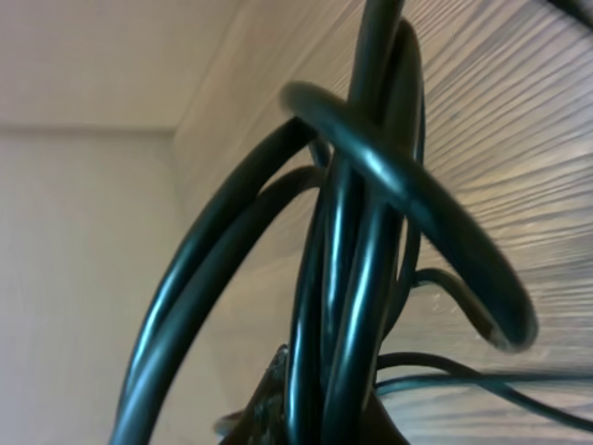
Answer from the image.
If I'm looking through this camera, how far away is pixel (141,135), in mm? About 986 mm.
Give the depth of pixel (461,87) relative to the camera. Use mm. About 297 mm.
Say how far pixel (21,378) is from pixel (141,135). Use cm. About 55.5 cm.
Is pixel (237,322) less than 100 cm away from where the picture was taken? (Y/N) Y.
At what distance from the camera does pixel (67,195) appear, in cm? About 89.6 cm.
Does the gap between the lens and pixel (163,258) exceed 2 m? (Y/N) N.
